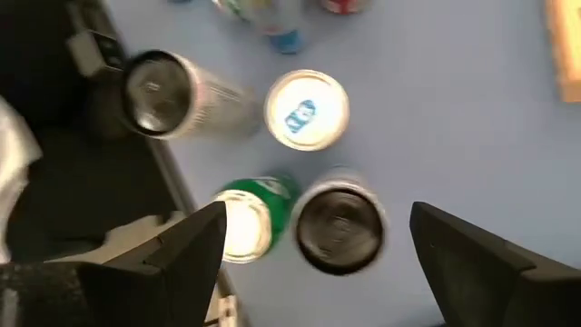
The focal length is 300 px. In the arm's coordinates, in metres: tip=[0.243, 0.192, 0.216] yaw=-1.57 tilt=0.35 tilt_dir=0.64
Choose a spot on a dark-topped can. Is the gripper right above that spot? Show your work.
Dark-topped can: pixel (339, 226)
Going straight down, the gripper lands at: (335, 187)
Gap right in the picture ≈ 0.003 m
Gap up in the picture ≈ -0.022 m
Picture right, in the arm's axes = (cos(yaw), sin(yaw)) = (cos(-1.57), sin(-1.57)) = (0.001, -1.000)
Picture up, in the arm's axes = (-sin(yaw), cos(yaw)) = (1.000, 0.001)
Move = gap right * picture right + gap up * picture up = 0.003 * (0.001, -1.000) + (-0.022) * (1.000, 0.001) = (-0.022, -0.003) m
Target = tip + move = (0.243, 0.192) + (-0.022, -0.003) = (0.221, 0.189) m
Length of the move = sqrt((-0.022)^2 + (-0.003)^2) = 0.022 m
Lined up (within 0.02 m)? 0.022 >= 0.02, so no
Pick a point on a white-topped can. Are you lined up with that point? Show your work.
White-topped can: pixel (305, 108)
Going straight down, the gripper lands at: (335, 187)
Gap right in the picture ≈ -0.021 m
Gap up in the picture ≈ 0.049 m
Picture right, in the arm's axes = (cos(yaw), sin(yaw)) = (cos(-1.57), sin(-1.57)) = (0.001, -1.000)
Picture up, in the arm's axes = (-sin(yaw), cos(yaw)) = (1.000, 0.001)
Move = gap right * picture right + gap up * picture up = -0.021 * (0.001, -1.000) + 0.049 * (1.000, 0.001) = (0.049, 0.021) m
Target = tip + move = (0.243, 0.192) + (0.049, 0.021) = (0.292, 0.213) m
Length of the move = sqrt(0.049^2 + 0.021^2) = 0.053 m
Lined up (within 0.02 m)? 0.053 >= 0.02, so no
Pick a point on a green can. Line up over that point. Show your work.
Green can: pixel (242, 218)
Going straight down, the gripper lands at: (335, 187)
Gap right in the picture ≈ -0.067 m
Gap up in the picture ≈ -0.027 m
Picture right, in the arm's axes = (cos(yaw), sin(yaw)) = (cos(-1.57), sin(-1.57)) = (0.001, -1.000)
Picture up, in the arm's axes = (-sin(yaw), cos(yaw)) = (1.000, 0.001)
Move = gap right * picture right + gap up * picture up = -0.067 * (0.001, -1.000) + (-0.027) * (1.000, 0.001) = (-0.027, 0.067) m
Target = tip + move = (0.243, 0.192) + (-0.027, 0.067) = (0.216, 0.259) m
Length of the move = sqrt((-0.027)^2 + 0.067^2) = 0.072 m
Already lined up (within 0.02 m)? 0.072 >= 0.02, so no
